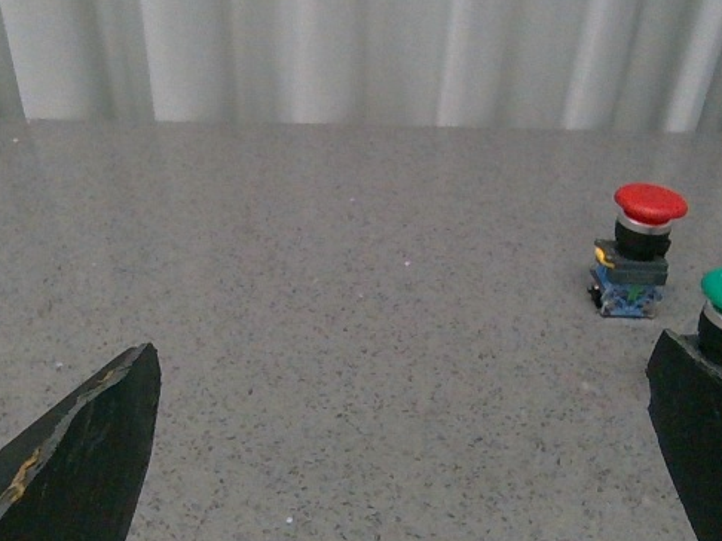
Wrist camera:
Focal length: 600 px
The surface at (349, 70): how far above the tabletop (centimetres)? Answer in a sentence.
Measured up from the tabletop, the surface at (349, 70) is at 5.7 cm.
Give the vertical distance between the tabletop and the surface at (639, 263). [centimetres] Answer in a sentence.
The surface at (639, 263) is 3.8 cm above the tabletop.
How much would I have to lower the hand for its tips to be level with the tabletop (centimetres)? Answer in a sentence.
The tool tip's height over the tabletop is 15.5 cm.
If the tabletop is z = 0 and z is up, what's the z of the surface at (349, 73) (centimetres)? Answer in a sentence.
Measured up from the tabletop, the surface at (349, 73) is at 5.3 cm.
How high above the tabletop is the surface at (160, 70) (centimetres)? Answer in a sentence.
Measured up from the tabletop, the surface at (160, 70) is at 5.8 cm.
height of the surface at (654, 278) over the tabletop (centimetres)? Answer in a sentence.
The surface at (654, 278) is 3.0 cm above the tabletop.
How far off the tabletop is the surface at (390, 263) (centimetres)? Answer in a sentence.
Relative to the tabletop, the height of the surface at (390, 263) is 0.0 cm.
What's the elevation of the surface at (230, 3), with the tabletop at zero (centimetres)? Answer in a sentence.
The surface at (230, 3) is 12.4 cm above the tabletop.
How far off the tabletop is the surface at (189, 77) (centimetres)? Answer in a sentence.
Relative to the tabletop, the height of the surface at (189, 77) is 4.9 cm.
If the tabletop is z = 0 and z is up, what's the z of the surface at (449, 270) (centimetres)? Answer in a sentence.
Relative to the tabletop, the height of the surface at (449, 270) is 0.0 cm.
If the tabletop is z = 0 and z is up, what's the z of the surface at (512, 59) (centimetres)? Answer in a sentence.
Measured up from the tabletop, the surface at (512, 59) is at 7.1 cm.
